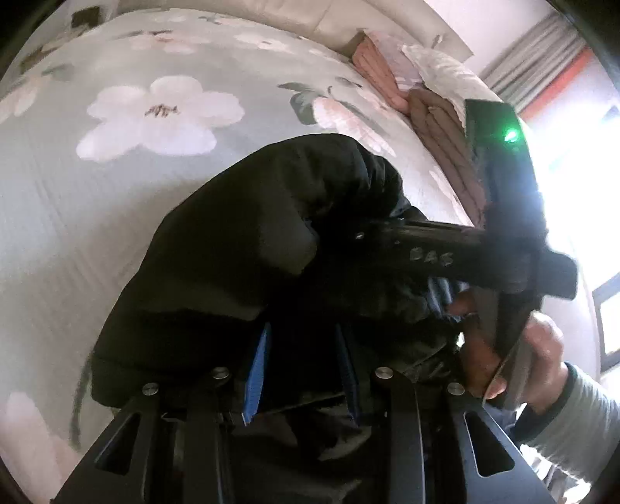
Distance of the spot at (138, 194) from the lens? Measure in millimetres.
I'd estimate 147 mm.
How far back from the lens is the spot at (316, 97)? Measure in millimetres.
376 mm or so.
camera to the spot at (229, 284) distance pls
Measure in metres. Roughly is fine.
Approximately 0.10 m.
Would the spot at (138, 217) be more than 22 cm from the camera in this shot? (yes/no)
no
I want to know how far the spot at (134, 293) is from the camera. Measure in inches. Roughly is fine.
I'd estimate 3 in.
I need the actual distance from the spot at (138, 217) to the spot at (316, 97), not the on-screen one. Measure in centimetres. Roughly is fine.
My estimate is 39 cm.
